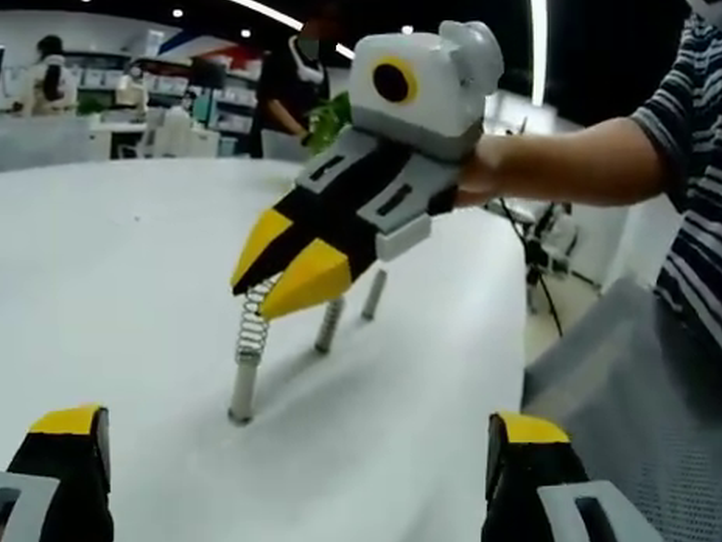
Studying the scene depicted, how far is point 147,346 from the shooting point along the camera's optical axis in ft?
0.731

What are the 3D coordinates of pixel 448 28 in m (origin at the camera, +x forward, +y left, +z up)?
(0.148, -0.057, 0.137)

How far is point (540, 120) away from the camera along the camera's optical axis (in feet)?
12.664

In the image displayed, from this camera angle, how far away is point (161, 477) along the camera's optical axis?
135mm

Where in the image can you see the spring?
(252, 320)

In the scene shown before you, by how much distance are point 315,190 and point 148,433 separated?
0.184 m

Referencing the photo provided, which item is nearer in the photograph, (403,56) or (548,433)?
(548,433)

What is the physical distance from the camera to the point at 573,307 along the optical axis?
3222 millimetres

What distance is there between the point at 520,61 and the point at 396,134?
4.732 m

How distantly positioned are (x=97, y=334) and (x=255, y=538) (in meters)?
0.208

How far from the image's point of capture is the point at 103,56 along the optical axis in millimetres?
2588

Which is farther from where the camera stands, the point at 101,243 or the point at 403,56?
the point at 101,243

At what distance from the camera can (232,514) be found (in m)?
0.134

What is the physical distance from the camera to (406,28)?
3645mm

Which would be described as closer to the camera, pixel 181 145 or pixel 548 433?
pixel 548 433

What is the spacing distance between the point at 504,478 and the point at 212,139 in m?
3.413

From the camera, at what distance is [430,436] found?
0.765ft

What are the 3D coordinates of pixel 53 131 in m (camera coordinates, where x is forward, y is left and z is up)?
(0.675, 1.025, 0.482)

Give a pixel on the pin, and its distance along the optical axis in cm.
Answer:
(241,391), 18.6 cm
